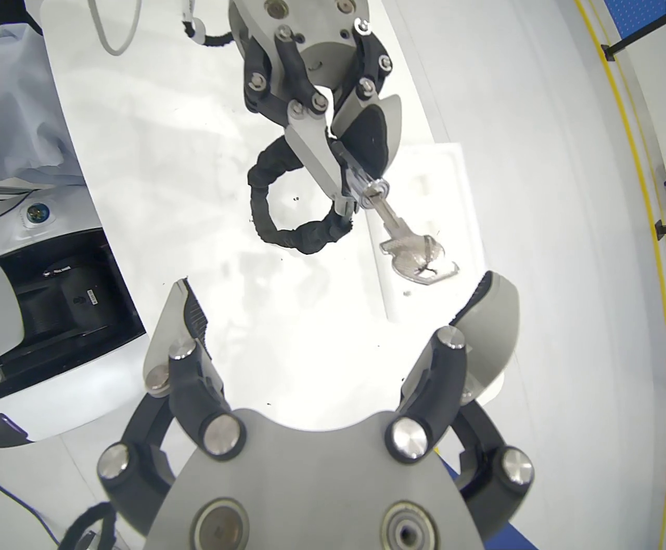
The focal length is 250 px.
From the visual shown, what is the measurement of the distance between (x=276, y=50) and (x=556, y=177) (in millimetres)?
1979

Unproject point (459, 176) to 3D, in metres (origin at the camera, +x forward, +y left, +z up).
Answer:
(0.461, -0.258, 0.173)

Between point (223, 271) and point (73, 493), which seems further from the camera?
point (73, 493)

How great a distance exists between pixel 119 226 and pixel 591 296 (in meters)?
2.34

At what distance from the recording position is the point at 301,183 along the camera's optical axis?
1.404 ft

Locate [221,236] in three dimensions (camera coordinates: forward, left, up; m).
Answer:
(0.398, 0.165, 0.050)

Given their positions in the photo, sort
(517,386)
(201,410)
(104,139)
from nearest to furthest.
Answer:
(201,410)
(104,139)
(517,386)

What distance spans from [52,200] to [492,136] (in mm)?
1804

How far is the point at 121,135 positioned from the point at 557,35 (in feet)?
8.55

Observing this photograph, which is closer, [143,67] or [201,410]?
[201,410]

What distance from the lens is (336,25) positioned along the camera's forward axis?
0.13 meters

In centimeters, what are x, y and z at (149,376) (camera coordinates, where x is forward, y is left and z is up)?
(7.9, 5.6, -3.5)

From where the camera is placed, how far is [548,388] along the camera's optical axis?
1372 mm

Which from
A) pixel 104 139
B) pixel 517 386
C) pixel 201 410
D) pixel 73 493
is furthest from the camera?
pixel 517 386

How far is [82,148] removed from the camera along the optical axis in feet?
1.14

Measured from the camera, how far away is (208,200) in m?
0.39

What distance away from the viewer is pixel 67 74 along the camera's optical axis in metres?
0.34

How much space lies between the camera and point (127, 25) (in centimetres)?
35.5

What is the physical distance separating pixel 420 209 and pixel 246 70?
39.0cm

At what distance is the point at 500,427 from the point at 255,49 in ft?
5.98

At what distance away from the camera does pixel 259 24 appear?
0.373ft

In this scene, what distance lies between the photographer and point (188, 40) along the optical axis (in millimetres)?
379

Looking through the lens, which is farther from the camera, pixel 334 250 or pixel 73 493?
pixel 73 493
